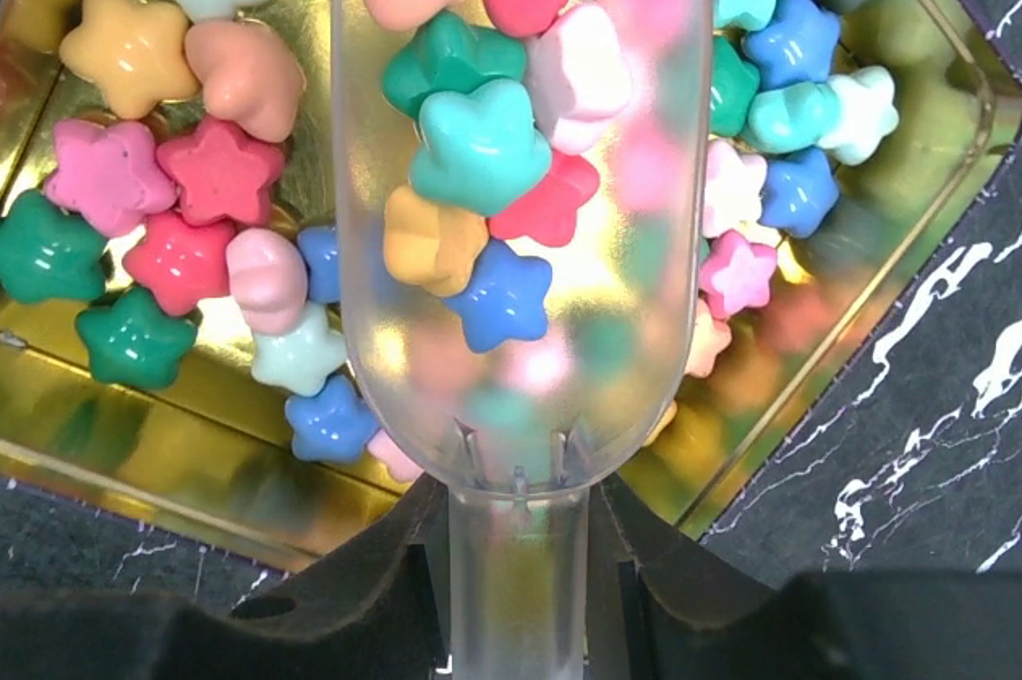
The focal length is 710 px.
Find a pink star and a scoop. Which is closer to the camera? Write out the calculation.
Pink star: pixel (742, 263), depth ≈ 18.5 cm
Scoop: pixel (522, 416), depth ≈ 11.4 cm
Depths: 11.4 < 18.5
Answer: scoop
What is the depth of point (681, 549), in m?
0.093
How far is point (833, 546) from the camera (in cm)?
27.5
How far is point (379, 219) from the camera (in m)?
0.109
